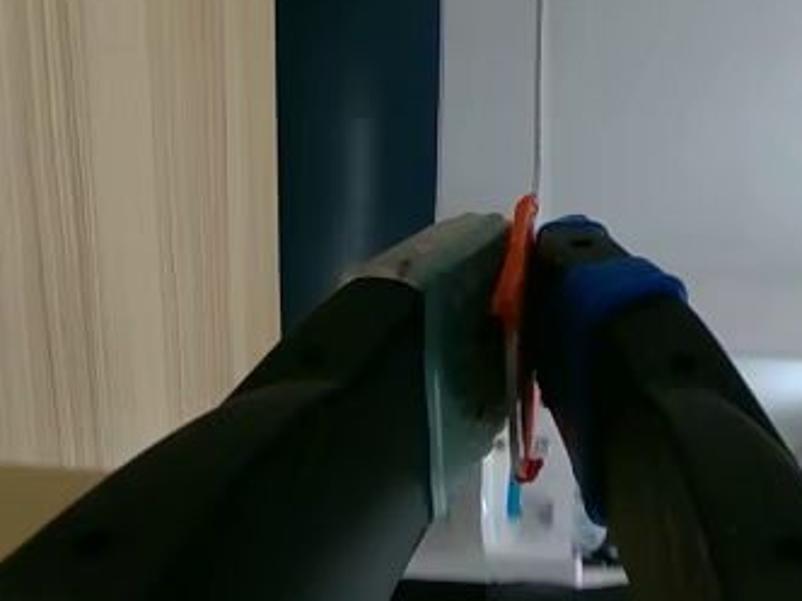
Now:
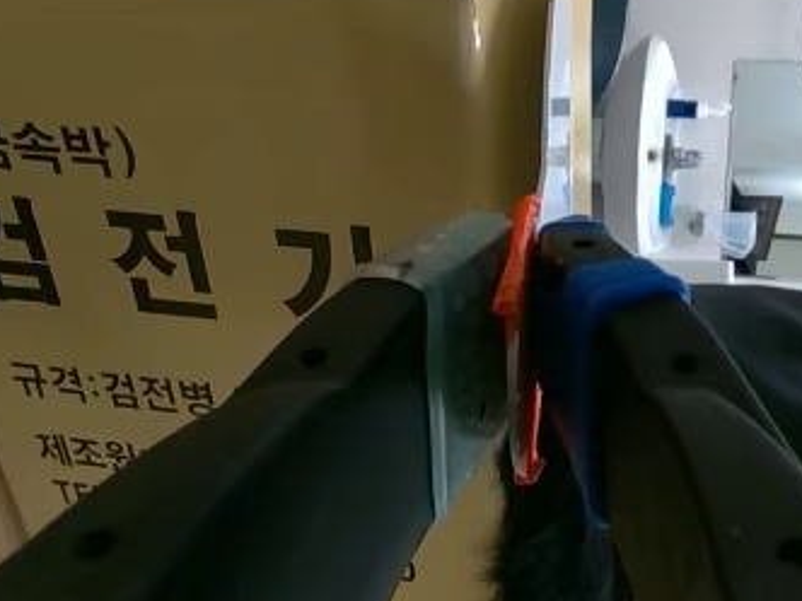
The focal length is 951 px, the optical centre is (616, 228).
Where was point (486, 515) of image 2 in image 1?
out of view
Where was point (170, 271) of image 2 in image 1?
out of view
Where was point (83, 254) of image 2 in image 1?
out of view
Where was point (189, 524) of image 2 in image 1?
on the gripper
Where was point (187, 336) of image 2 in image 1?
out of view
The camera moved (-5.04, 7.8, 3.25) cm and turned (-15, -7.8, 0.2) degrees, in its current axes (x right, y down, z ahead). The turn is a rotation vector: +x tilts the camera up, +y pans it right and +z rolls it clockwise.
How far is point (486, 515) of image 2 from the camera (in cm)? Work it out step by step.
Same point in image 1: out of view, so can't triangulate
Depth by eye ~ 16.3 cm
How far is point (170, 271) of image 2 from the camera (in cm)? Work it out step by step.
Same point in image 1: out of view, so can't triangulate
Depth by eye ~ 15.1 cm
